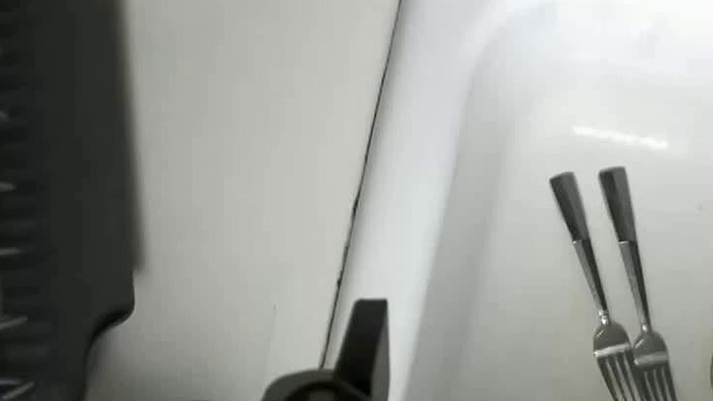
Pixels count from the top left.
The estimated distance from the dish rack at [85, 131] to point [103, 28] is 5.4 centimetres.
In the depth comparison of the dish rack at [85, 131] and point [515, 287], the closer one is the dish rack at [85, 131].
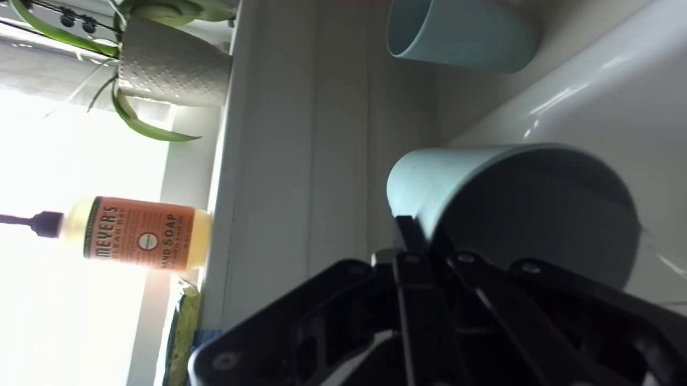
The estimated distance from point [113, 57] to the cup at [421, 177] is 43.7 centimetres.
In the depth comparison of the cup at [421, 177] and point [113, 57], the closer one is the cup at [421, 177].
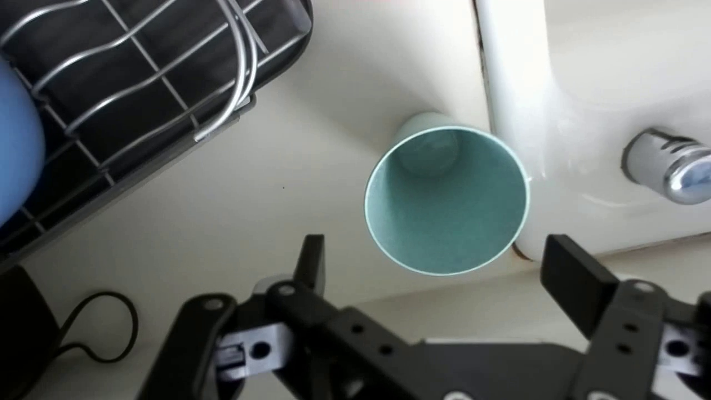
The estimated distance from point [281, 124] to the sink at [585, 141] is 24.6 centimetres.
In the depth comparison of the small chrome cap at [689, 173] and the sink at [585, 141], the closer one is the small chrome cap.
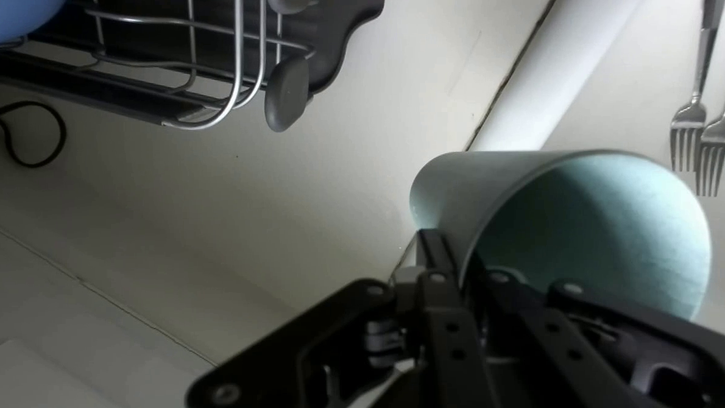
The estimated distance from point [577, 258] to the dish rack at [238, 59] is 21.3 centimetres.
In the depth comparison of the dish rack at [238, 59] and point [577, 258], the closer one is point [577, 258].
